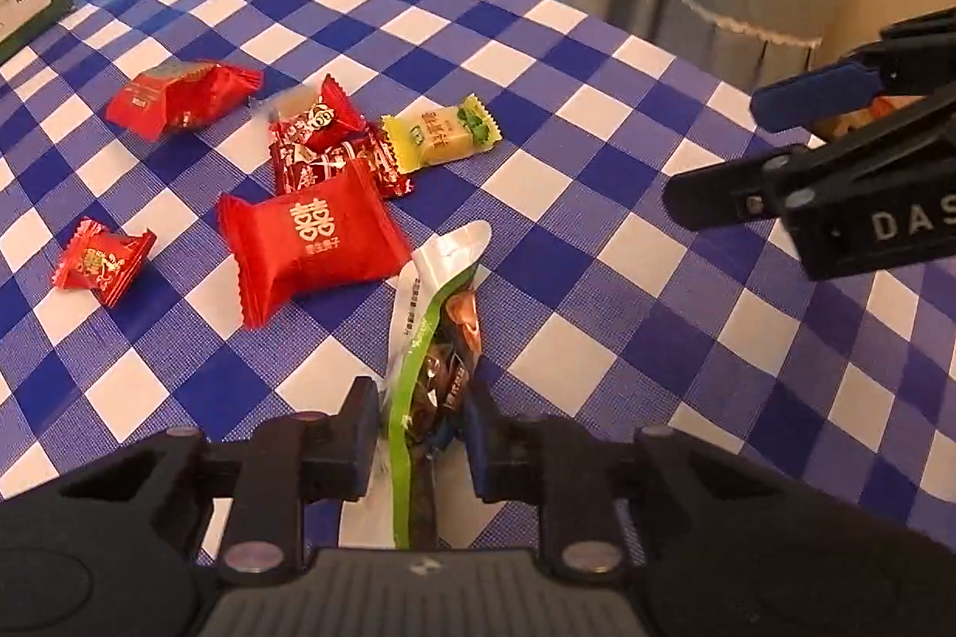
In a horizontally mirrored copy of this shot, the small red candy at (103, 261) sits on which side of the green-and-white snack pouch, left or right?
right
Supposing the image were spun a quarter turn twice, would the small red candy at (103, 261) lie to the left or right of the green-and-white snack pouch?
right
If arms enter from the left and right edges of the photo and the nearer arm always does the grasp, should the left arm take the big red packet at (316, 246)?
yes
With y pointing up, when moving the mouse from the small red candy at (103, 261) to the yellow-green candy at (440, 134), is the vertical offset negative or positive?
positive
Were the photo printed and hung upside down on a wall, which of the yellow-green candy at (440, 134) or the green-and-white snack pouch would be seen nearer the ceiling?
the green-and-white snack pouch
